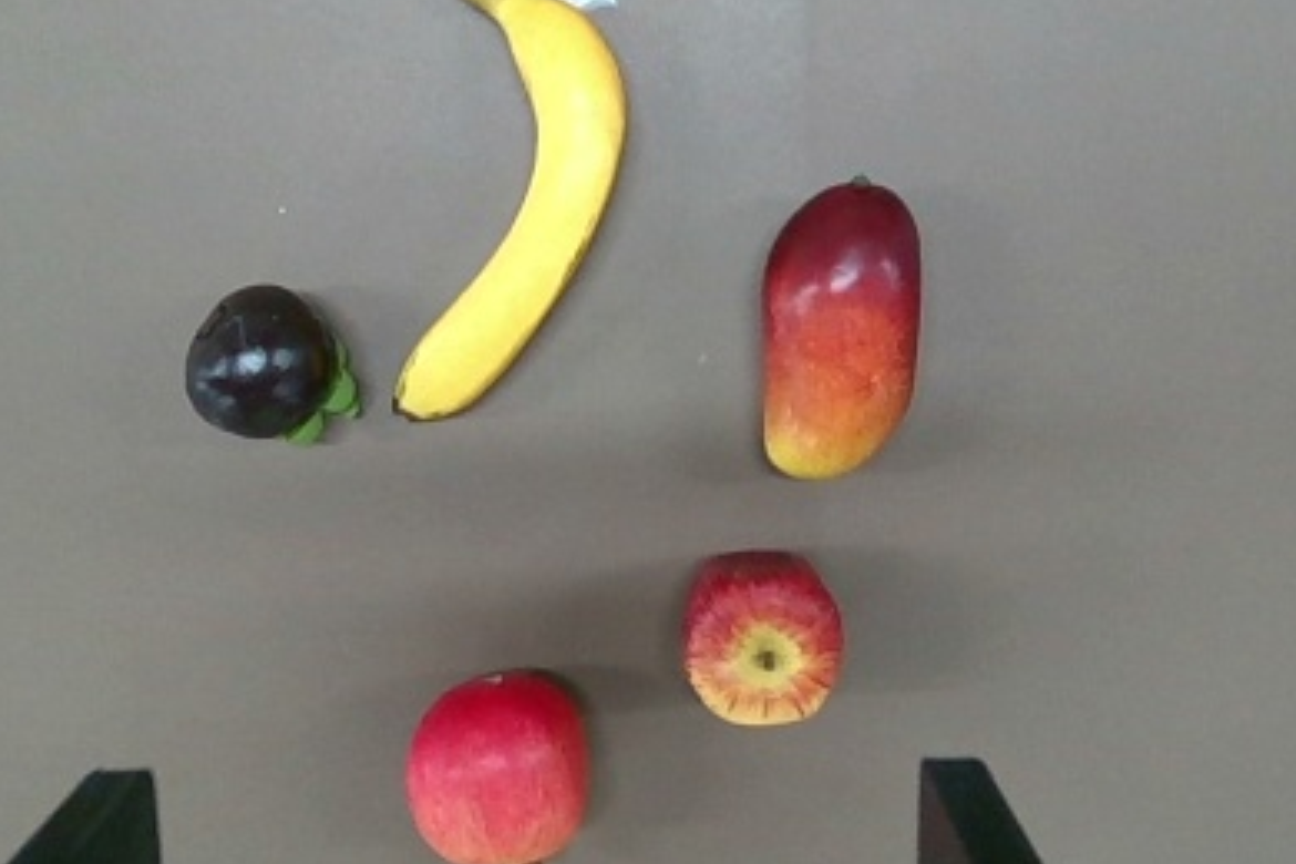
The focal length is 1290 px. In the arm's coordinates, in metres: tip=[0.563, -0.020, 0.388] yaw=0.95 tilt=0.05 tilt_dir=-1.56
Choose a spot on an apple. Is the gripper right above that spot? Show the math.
Apple: at (762, 636)
Spot straight below the gripper: (640, 345)
Gap right in the picture ≈ 0.047 m
Gap up in the picture ≈ -0.108 m
Picture right, in the arm's axes = (cos(yaw), sin(yaw)) = (cos(0.95), sin(0.95)) = (0.582, 0.813)
Picture up, in the arm's axes = (-sin(yaw), cos(yaw)) = (-0.813, 0.582)
Move = gap right × picture right + gap up × picture up = 0.047 × (0.582, 0.813) + (-0.108) × (-0.813, 0.582) = (0.115, -0.025) m
Target = tip + move = (0.563, -0.020) + (0.115, -0.025) = (0.678, -0.045) m
Distance to move = √(0.115² + (-0.025)²) = 0.118 m
Lined up (within 0.02 m)? 0.118 ≥ 0.02, so no
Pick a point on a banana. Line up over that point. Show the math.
Banana: at (576, 171)
Spot straight below the gripper: (640, 345)
Gap right in the picture ≈ -0.023 m
Gap up in the picture ≈ 0.076 m
Picture right, in the arm's axes = (cos(yaw), sin(yaw)) = (cos(0.95), sin(0.95)) = (0.582, 0.813)
Picture up, in the arm's axes = (-sin(yaw), cos(yaw)) = (-0.813, 0.582)
Move = gap right × picture right + gap up × picture up = -0.023 × (0.582, 0.813) + 0.076 × (-0.813, 0.582) = (-0.075, 0.026) m
Target = tip + move = (0.563, -0.020) + (-0.075, 0.026) = (0.488, 0.006) m
Distance to move = √((-0.075)² + 0.026²) = 0.079 m
Lined up already (within 0.02 m)? 0.079 ≥ 0.02, so no
